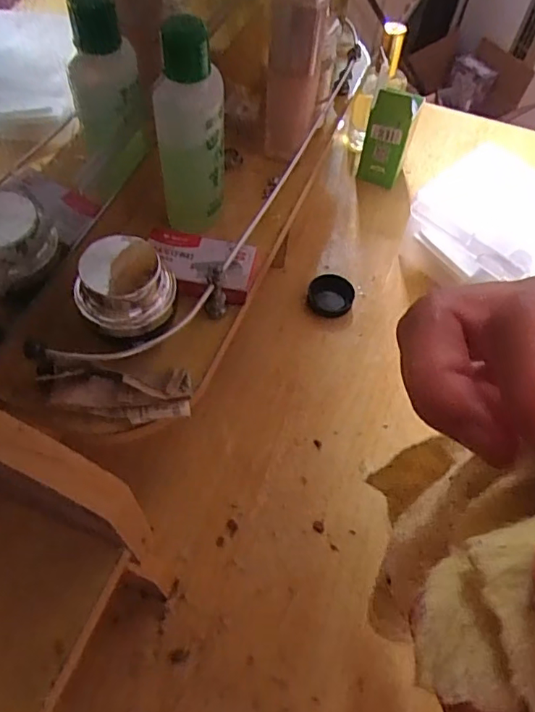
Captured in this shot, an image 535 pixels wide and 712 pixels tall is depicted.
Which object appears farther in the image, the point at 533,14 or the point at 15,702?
the point at 533,14

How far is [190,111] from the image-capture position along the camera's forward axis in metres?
0.28

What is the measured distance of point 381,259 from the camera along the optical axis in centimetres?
49.2

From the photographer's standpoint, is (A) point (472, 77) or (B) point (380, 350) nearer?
(B) point (380, 350)

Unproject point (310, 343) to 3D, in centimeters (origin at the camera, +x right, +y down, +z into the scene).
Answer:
(3.6, -1.0, 44.0)

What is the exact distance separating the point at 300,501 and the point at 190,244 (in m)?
0.19

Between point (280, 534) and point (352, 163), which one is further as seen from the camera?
point (352, 163)

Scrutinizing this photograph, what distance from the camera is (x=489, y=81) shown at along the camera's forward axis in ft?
4.44

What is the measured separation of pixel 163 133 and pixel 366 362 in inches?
9.23

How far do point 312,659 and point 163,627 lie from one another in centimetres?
9.2

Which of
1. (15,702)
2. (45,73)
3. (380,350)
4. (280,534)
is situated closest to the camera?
(15,702)

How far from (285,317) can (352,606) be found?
23.0 centimetres

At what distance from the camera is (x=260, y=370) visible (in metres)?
0.42

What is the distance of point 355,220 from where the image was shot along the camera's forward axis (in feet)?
1.68

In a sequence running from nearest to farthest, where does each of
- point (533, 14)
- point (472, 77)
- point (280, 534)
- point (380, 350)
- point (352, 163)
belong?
point (280, 534) → point (380, 350) → point (352, 163) → point (533, 14) → point (472, 77)

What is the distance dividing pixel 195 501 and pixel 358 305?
219mm

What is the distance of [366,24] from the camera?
2.676 feet

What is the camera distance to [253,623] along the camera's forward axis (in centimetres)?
33.0

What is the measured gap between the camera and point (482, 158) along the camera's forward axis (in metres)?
0.48

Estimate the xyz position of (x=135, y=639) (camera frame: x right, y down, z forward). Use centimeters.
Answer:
(-7.9, 17.0, 31.9)

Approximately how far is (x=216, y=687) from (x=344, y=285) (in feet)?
1.03

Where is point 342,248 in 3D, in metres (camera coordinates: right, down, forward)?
(0.070, -0.100, 0.496)

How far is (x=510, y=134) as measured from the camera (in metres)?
0.60
